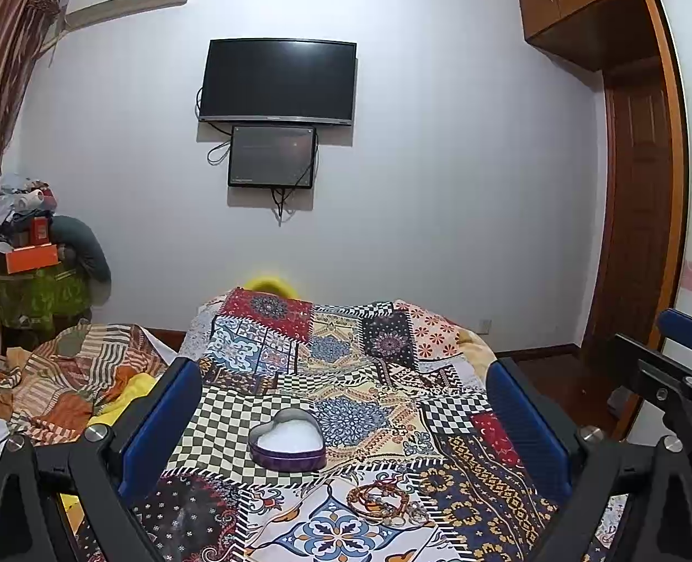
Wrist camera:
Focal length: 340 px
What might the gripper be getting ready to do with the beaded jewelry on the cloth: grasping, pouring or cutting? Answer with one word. Grasping
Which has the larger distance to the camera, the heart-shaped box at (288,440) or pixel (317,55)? pixel (317,55)
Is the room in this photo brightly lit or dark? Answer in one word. Bright
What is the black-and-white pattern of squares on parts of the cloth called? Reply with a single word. Checkered
